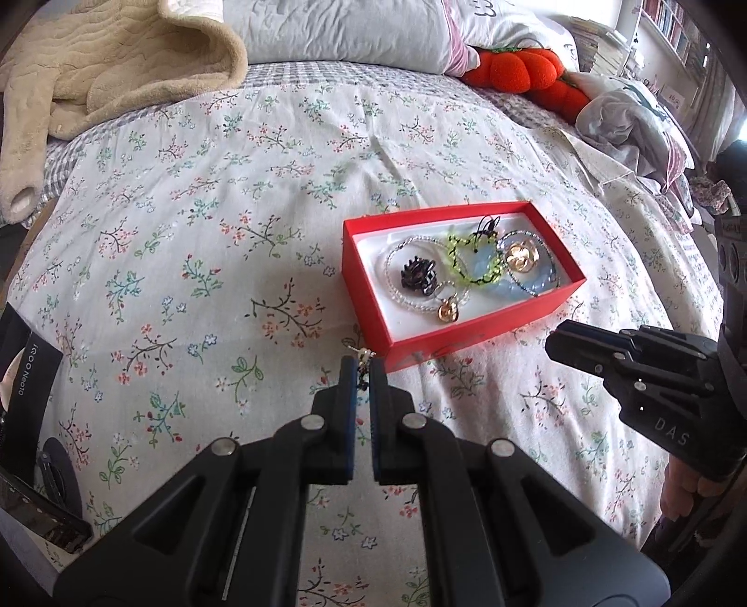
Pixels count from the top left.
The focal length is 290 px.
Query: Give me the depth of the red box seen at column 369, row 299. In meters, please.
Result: Around 0.165 m.
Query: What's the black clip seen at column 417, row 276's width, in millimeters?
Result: Just about 25 mm.
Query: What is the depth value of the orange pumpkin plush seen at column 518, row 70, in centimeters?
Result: The orange pumpkin plush seen at column 518, row 70 sits about 51.6 cm away.
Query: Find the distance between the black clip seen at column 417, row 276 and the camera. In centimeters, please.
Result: Around 18.2 cm.
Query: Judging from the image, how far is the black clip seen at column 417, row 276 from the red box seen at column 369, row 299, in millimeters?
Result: Somewhere around 38 mm.
